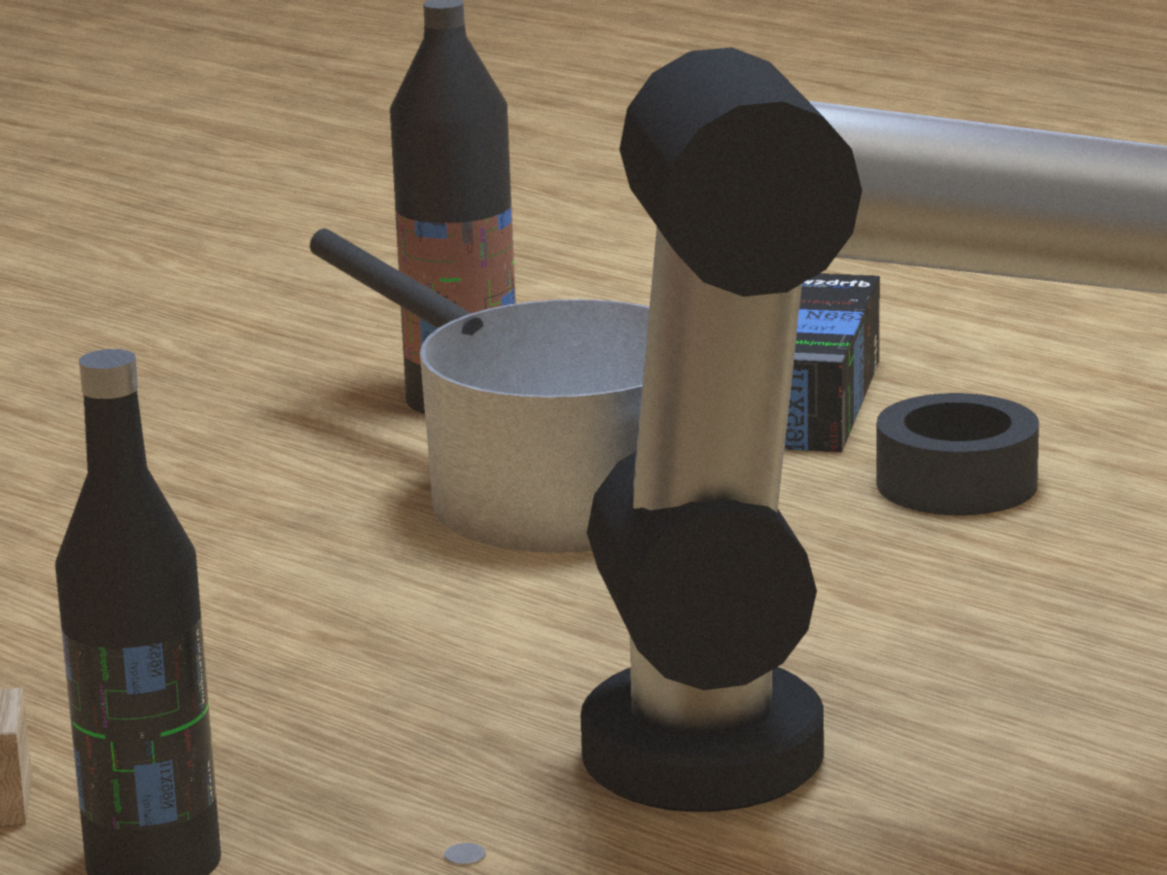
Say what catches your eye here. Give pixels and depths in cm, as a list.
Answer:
- coin (465,854): 178.4 cm

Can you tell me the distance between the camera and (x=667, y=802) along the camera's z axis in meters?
1.822

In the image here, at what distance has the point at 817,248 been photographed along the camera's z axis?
5.648ft

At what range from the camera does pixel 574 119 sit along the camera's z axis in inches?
125.22

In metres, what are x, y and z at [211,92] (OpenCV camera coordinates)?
(-0.387, -0.359, 3.317)

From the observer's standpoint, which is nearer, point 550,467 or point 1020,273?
point 1020,273

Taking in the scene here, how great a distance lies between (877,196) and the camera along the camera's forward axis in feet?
5.708

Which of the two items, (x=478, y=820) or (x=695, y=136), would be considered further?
(x=478, y=820)

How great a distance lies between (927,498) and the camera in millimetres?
2216

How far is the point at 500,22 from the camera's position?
3554 mm

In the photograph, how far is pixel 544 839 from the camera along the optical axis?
180.1 cm

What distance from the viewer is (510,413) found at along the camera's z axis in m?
2.144

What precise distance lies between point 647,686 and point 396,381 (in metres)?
0.708

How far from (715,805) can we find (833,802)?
7.0cm

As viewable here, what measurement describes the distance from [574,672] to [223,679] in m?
0.222

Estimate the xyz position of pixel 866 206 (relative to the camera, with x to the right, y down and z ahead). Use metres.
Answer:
(0.154, -0.126, 1.740)

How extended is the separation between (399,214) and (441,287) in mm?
63

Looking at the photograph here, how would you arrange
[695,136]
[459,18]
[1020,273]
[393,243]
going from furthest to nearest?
[393,243]
[459,18]
[1020,273]
[695,136]
